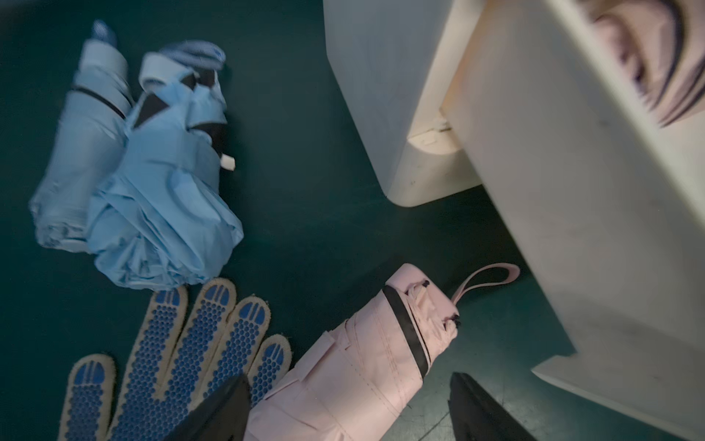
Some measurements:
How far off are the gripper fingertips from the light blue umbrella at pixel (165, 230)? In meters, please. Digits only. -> 0.14
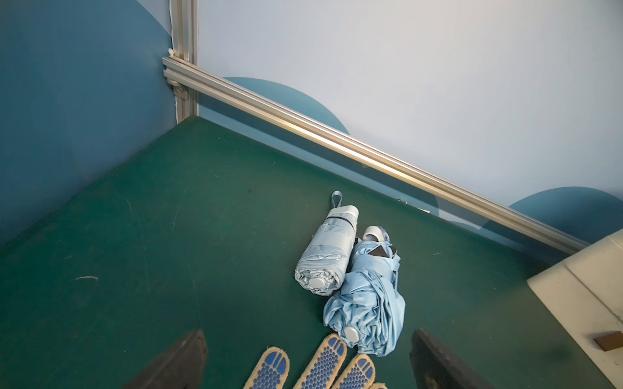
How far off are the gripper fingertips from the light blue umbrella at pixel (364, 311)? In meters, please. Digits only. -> 0.16
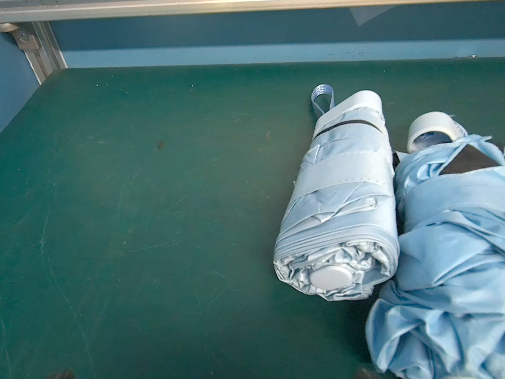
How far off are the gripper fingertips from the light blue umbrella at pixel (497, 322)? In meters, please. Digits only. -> 0.11
